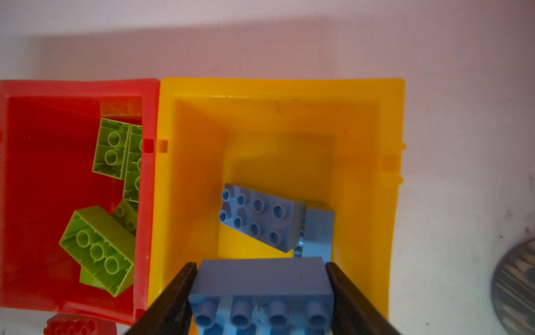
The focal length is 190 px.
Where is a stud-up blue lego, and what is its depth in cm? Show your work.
Position in the image: (249, 297)
Endpoints: (189, 296), (333, 296)
Size in the image = 333 - 189 = 144 px
Real size ~ 6.0 cm
Distance = focal length * real size / size in the image = 190 * 6.0 / 144 = 7.9 cm
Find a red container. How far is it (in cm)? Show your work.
Position in the image: (51, 113)
Endpoints: (79, 81), (79, 315)
Size in the image = 315 - 81 = 234 px
Real size ~ 17.9 cm
Distance = focal length * real size / size in the image = 190 * 17.9 / 234 = 14.5 cm
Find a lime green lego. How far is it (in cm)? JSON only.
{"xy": [97, 242], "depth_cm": 15.1}
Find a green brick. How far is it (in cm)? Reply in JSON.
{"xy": [131, 193], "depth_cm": 17.2}
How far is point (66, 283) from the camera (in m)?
0.163
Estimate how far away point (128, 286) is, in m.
0.154
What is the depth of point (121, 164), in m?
0.179
